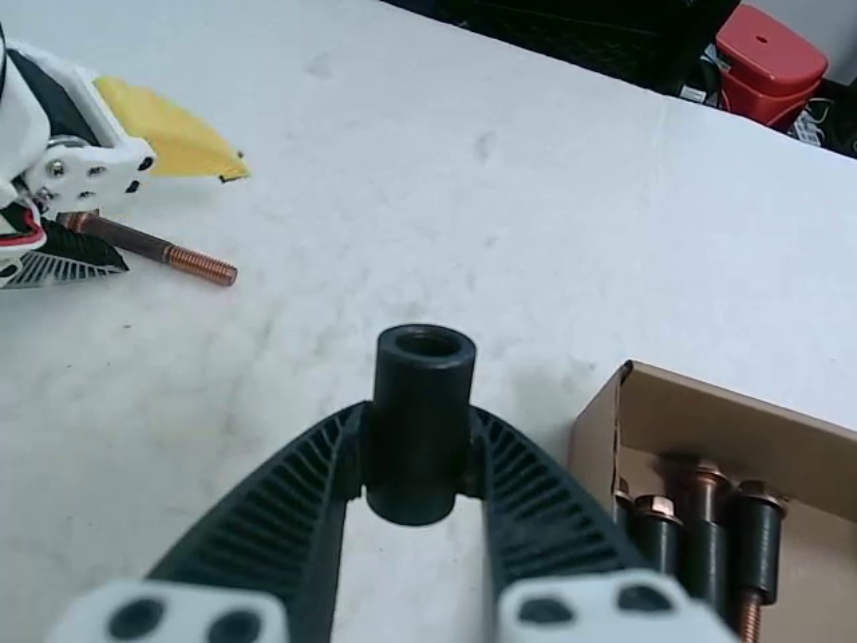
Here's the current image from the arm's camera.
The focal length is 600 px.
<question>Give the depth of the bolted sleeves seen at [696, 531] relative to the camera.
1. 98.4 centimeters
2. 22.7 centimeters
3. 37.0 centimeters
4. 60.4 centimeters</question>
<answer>2</answer>
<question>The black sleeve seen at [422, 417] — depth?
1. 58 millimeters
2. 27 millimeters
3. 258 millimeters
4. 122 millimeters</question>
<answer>4</answer>
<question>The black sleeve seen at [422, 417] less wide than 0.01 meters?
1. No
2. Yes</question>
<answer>1</answer>
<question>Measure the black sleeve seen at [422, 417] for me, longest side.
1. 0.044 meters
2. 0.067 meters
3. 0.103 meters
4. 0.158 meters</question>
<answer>1</answer>
